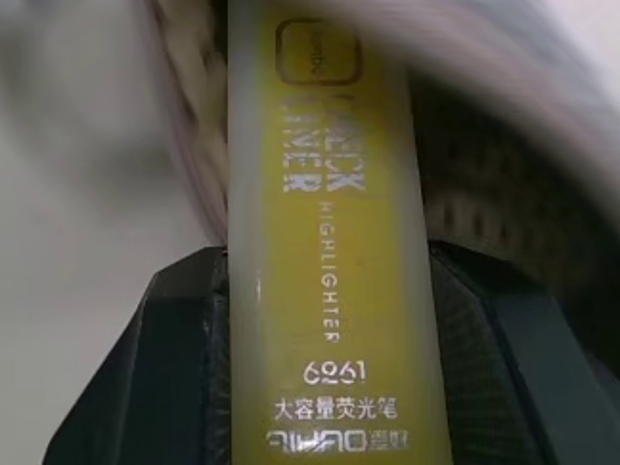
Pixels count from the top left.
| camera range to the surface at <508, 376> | 2.7 inches |
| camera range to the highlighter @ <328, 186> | 3.6 inches |
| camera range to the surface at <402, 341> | 3.3 inches |
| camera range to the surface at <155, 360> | 2.7 inches |
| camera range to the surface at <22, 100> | 5.5 inches |
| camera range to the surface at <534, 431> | 2.5 inches |
